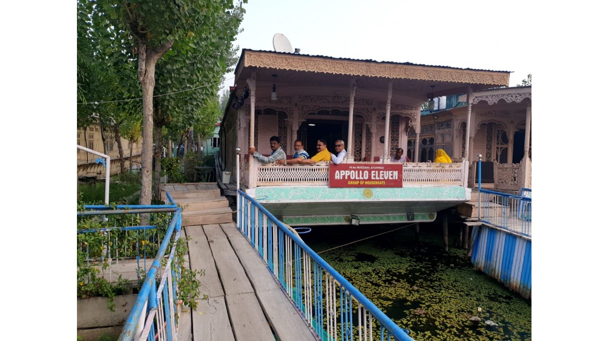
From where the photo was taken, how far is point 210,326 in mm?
3445

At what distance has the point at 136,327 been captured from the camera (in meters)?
1.89

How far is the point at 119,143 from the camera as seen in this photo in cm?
1769

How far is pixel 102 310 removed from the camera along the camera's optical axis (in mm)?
4543

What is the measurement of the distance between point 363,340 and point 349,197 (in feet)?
11.0

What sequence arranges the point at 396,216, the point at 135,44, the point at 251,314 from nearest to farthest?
the point at 251,314, the point at 135,44, the point at 396,216

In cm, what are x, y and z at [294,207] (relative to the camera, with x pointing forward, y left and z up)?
(868, 25, -96)

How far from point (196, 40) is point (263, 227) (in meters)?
4.47

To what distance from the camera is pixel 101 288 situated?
447 centimetres

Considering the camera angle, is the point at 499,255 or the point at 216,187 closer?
the point at 499,255

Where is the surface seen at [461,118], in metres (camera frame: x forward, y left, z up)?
(14.23, -6.74, 2.25)

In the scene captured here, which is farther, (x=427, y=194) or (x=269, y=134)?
(x=269, y=134)

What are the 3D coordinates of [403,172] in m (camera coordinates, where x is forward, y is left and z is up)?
(8.96, -2.69, -0.07)

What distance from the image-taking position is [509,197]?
28.6 ft

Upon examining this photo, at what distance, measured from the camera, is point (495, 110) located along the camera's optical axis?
13.5 meters

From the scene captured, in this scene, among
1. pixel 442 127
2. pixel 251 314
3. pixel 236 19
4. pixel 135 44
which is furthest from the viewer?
pixel 442 127

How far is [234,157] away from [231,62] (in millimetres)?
19993

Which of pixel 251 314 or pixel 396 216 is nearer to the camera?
pixel 251 314

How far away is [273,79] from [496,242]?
24.8ft

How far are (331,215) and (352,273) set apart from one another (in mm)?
1643

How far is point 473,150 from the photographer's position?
46.7 feet

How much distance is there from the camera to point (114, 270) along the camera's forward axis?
497 centimetres

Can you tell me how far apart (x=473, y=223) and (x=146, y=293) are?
30.2 feet
